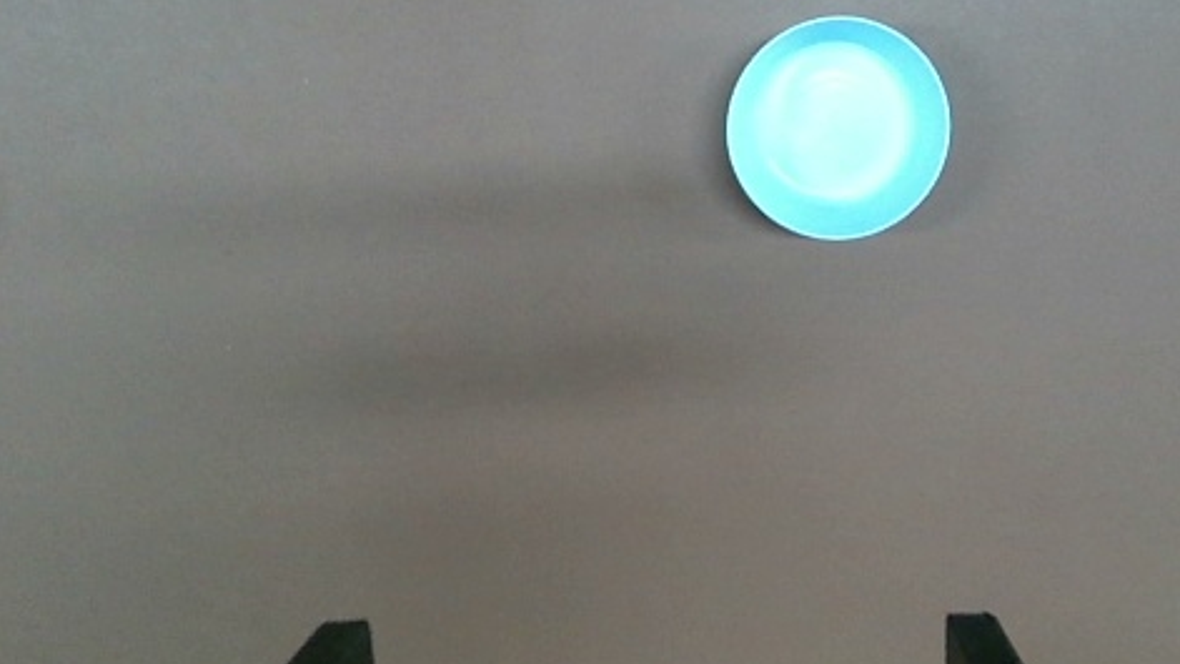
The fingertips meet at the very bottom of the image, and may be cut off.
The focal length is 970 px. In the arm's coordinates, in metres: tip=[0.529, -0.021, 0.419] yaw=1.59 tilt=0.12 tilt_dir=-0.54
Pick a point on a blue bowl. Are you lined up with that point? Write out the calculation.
Blue bowl: at (838, 129)
Where the gripper would land: (746, 225)
Gap right in the image ≈ 0.053 m
Gap up in the image ≈ 0.057 m
Image right, in the arm's axes = (cos(yaw), sin(yaw)) = (cos(1.59), sin(1.59)) = (-0.019, 1.000)
Image up, in the arm's axes = (-sin(yaw), cos(yaw)) = (-1.000, -0.019)
Move = gap right × image right + gap up × image up = 0.053 × (-0.019, 1.000) + 0.057 × (-1.000, -0.019) = (-0.058, 0.052) m
Goal = tip + move = (0.529, -0.021) + (-0.058, 0.052) = (0.471, 0.031) m
Distance to move = √((-0.058)² + 0.052²) = 0.078 m
Lined up (within 0.02 m)? 0.078 ≥ 0.02, so no
